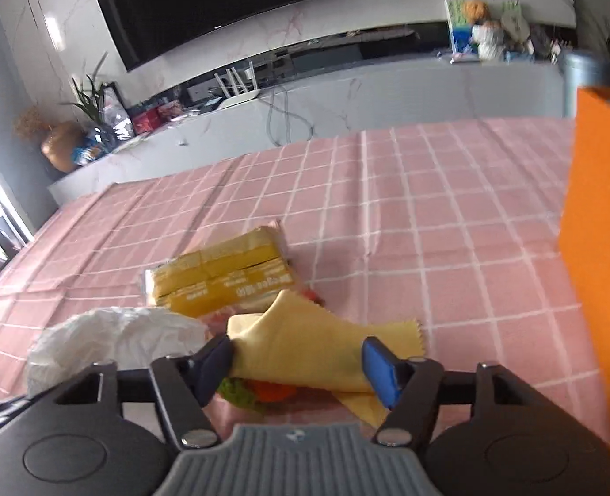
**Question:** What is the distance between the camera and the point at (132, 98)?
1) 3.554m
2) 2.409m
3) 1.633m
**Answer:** 3

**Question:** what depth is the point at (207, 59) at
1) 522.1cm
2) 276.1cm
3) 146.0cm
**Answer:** 3

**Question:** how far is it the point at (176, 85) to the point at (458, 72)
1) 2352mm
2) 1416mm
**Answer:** 2

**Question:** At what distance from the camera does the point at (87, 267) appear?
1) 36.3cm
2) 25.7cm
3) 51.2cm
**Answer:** 1

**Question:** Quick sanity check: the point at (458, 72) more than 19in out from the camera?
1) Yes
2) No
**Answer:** 1

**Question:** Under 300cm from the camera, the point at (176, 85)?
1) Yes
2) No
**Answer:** 1

